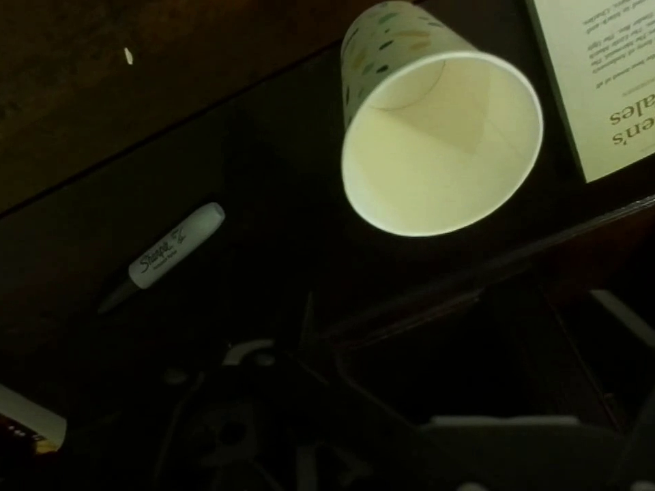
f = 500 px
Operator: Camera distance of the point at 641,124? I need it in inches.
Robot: About 12.7 in.
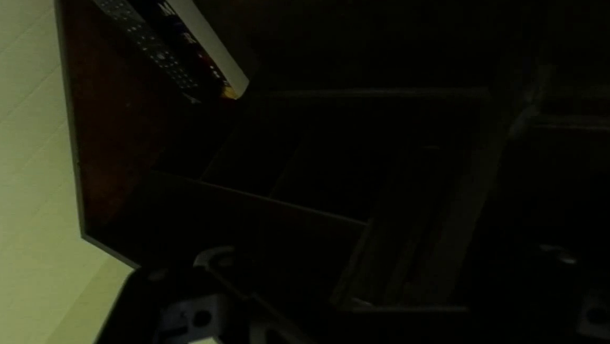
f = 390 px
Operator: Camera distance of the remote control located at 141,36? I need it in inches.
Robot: About 16.7 in.
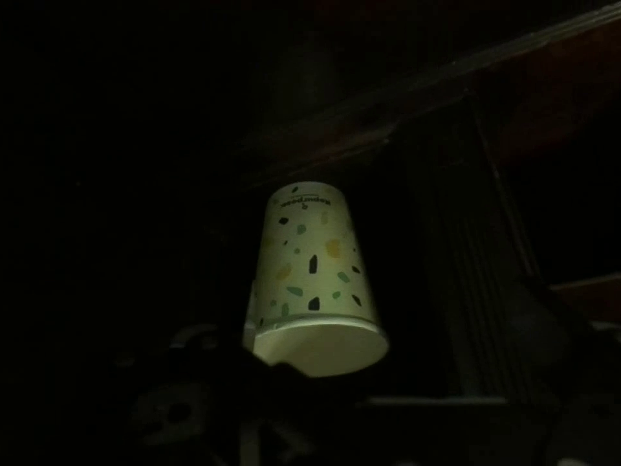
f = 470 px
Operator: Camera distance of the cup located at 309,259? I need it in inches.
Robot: About 11.2 in.
